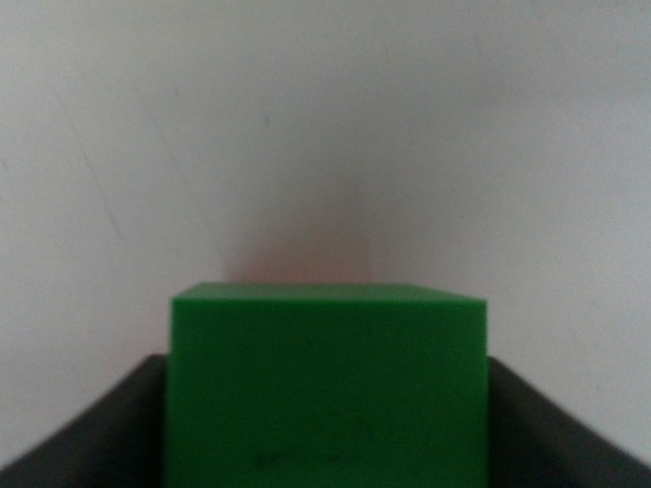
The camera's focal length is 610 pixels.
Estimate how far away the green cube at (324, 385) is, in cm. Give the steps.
Actual size: about 5.0 cm
Opposite edges: (167, 385), (486, 385)
Size in the image = 486 - 167 = 319 px
Distance from the camera = focal length * actual size / size in the image = 610 * 5.0 / 319 = 9.6 cm
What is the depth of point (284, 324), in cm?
9.2
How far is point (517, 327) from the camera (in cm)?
18.9
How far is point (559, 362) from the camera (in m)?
0.189
